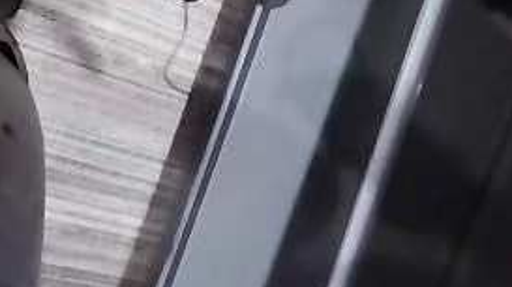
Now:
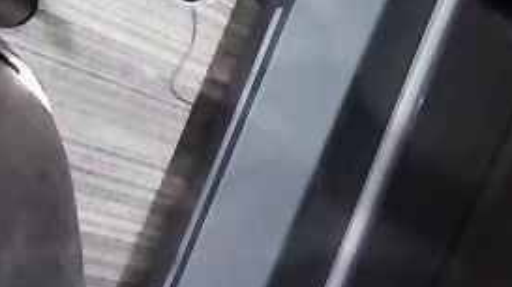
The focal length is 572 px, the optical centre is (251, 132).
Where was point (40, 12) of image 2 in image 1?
[27, 4]
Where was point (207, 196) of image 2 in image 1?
[201, 184]
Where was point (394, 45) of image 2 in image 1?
[392, 23]
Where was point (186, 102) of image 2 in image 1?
[181, 91]
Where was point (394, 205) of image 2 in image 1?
[400, 190]
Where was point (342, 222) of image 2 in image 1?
[345, 209]
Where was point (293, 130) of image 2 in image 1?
[288, 114]
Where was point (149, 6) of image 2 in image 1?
out of view
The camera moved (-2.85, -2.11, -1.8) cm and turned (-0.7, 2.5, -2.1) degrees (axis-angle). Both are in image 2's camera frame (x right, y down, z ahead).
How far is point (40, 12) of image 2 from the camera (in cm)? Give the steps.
In image 1: (27, 4)
Lens distortion: small
Without the rotation = (27, 4) rotated by (0.7, -2.5, 2.1) degrees = (2, -15)
Disparity in x = 2 − 40 = -38 px
Pixels from centre = 2 − 251 = -249 px
Depth = (focal length × move right − pixels from centre × move ahead) / disparity = (572 × (-2.85) − (-249) × (-1.8)) / (-38) = (-1630.2 − 448.2) / (-38) = -2078.4 / (-38) = 54.7 cm
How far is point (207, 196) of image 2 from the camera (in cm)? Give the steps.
In image 1: (201, 184)
Lens distortion: small
Without the rotation = (201, 184) rotated by (0.7, -2.5, 2.1) degrees = (174, 175)
Disparity in x = 174 − 207 = -33 px
Pixels from centre = 174 − 251 = -77 px
Depth = (focal length × move right − pixels from centre × move ahead) / disparity = (572 × (-2.85) − (-77) × (-1.8)) / (-33) = (-1630.2 − 138.6) / (-33) = -1768.8 / (-33) = 53.6 cm
